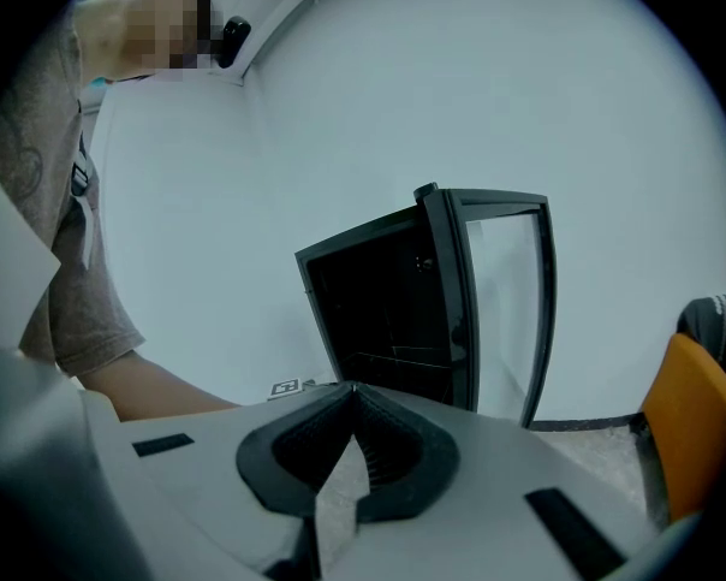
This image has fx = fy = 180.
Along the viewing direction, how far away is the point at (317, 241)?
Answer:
Approx. 92.3 centimetres.
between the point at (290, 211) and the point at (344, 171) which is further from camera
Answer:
The point at (290, 211).
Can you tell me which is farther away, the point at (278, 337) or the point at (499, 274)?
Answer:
The point at (278, 337).
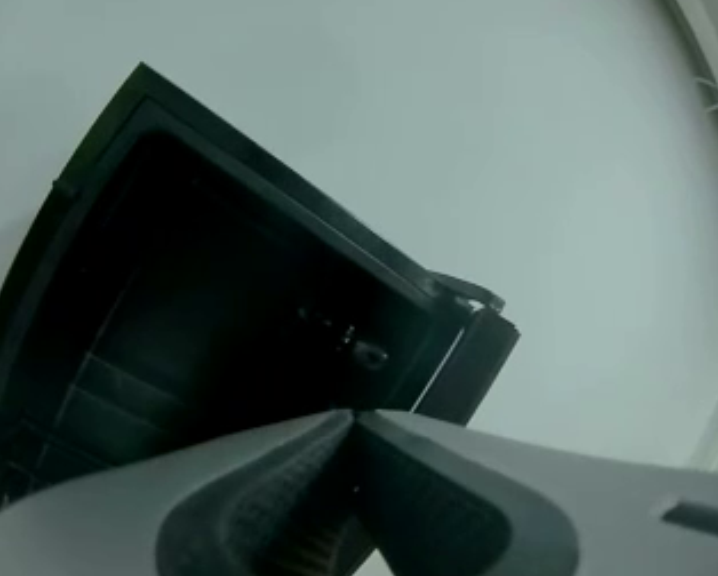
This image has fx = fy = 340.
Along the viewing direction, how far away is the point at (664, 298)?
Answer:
Approx. 117.8 centimetres.
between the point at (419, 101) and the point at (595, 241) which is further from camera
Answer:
The point at (595, 241).
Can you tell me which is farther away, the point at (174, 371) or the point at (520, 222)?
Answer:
The point at (520, 222).
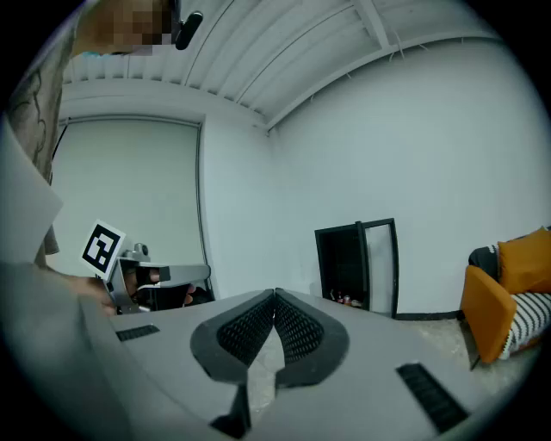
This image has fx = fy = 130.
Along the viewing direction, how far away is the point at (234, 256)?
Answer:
Approx. 118.5 centimetres.
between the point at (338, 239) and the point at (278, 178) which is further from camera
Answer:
The point at (278, 178).
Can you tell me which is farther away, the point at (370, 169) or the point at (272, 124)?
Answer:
The point at (272, 124).
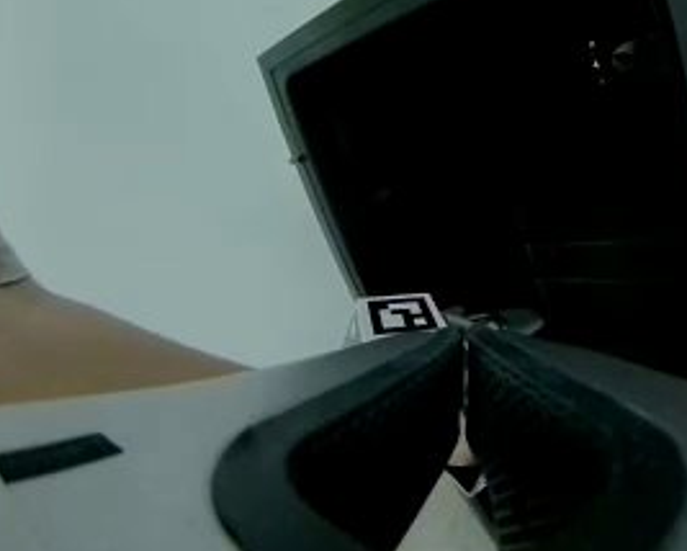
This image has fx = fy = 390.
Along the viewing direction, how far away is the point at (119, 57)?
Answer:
Approx. 76.9 centimetres.
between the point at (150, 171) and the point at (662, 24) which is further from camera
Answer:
The point at (150, 171).
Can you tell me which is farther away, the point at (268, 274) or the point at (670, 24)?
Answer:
The point at (268, 274).
